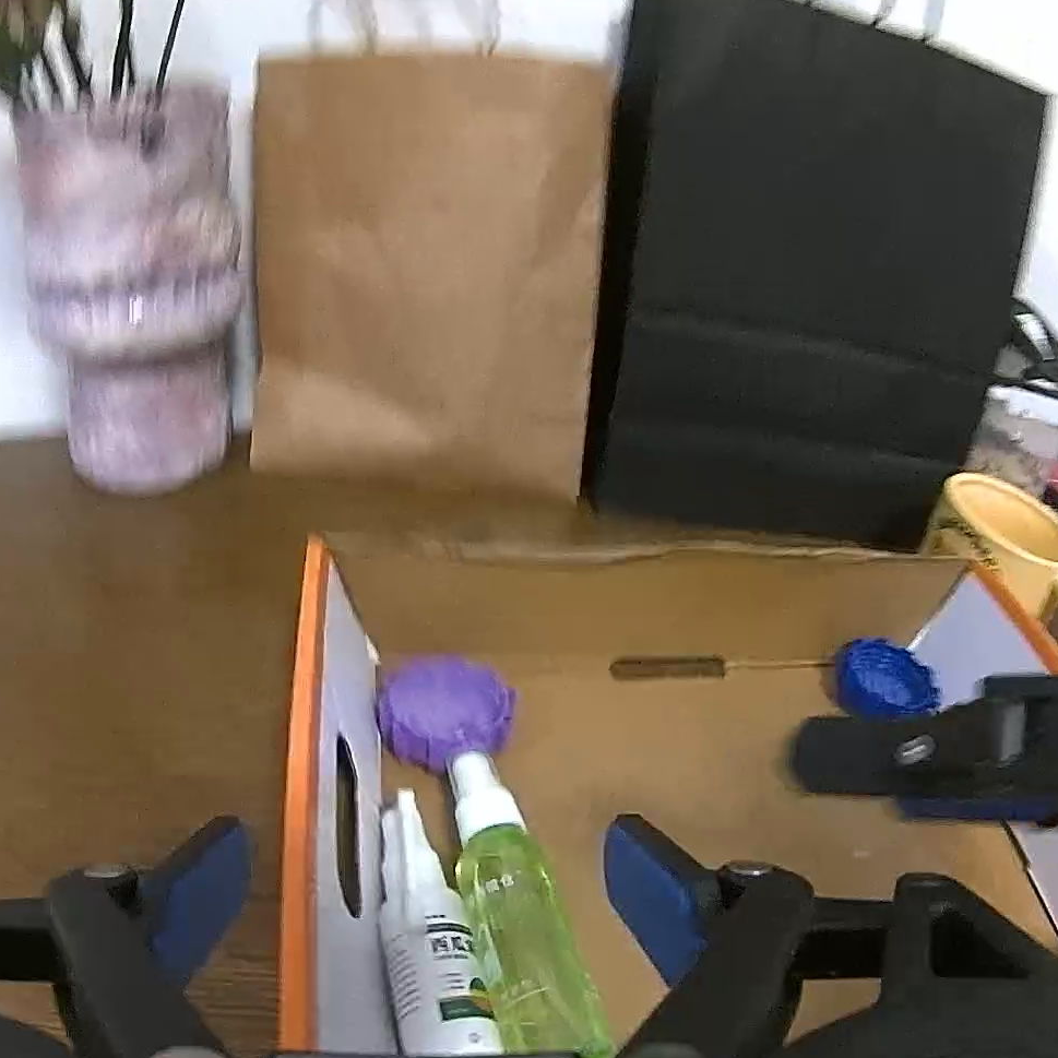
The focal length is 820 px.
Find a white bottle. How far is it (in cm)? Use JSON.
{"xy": [435, 967], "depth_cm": 22.4}
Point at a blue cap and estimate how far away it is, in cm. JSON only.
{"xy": [888, 675], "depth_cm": 34.7}
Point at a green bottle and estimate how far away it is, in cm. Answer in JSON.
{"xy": [522, 929], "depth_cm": 24.0}
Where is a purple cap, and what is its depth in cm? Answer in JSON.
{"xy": [446, 713], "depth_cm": 31.6}
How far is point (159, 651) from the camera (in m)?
0.364
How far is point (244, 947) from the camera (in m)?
0.254
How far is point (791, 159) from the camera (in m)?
0.345
